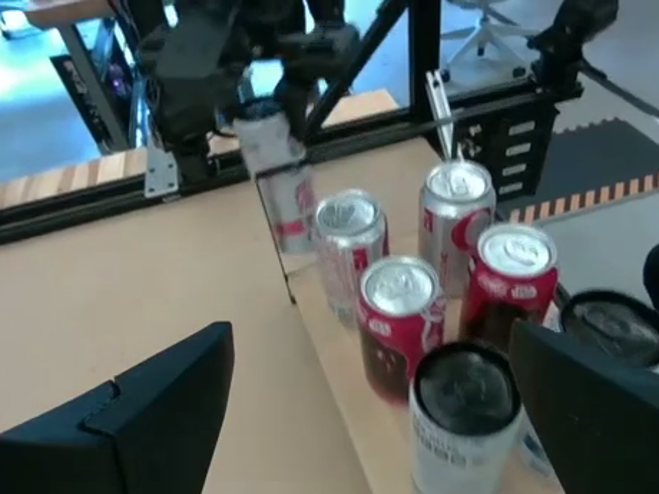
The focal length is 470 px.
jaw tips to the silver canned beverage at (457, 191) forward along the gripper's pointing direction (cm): 29.0
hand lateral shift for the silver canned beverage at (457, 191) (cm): 9.6 right
